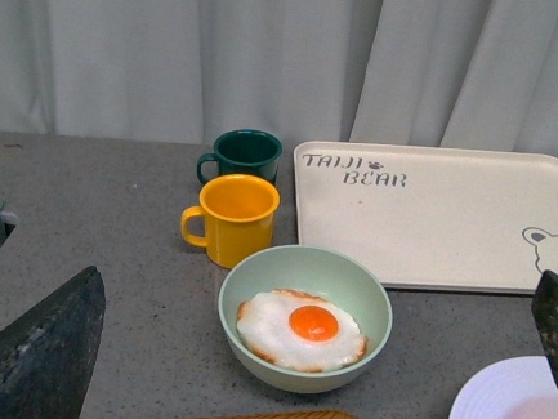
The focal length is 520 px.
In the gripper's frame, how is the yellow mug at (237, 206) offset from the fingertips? Left: 4.0 cm, then down: 21.1 cm, then forward: 37.2 cm.
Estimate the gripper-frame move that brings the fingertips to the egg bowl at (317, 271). Right: 3.5 cm, then down: 22.4 cm, then forward: 28.4 cm.
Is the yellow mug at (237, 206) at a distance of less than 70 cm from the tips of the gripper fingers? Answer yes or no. Yes.
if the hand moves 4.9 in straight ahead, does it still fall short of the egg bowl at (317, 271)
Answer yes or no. Yes.
